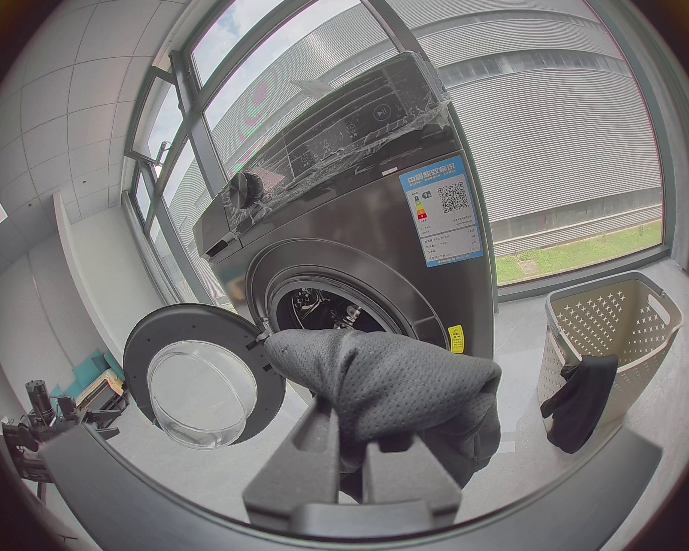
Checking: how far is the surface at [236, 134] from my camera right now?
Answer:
Approx. 1.107 meters
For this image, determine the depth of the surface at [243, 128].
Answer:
Approx. 1.063 meters
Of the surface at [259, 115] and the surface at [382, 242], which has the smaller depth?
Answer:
The surface at [382, 242]
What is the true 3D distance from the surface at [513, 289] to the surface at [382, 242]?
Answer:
Approx. 0.969 meters
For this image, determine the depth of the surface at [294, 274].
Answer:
Approx. 0.341 meters
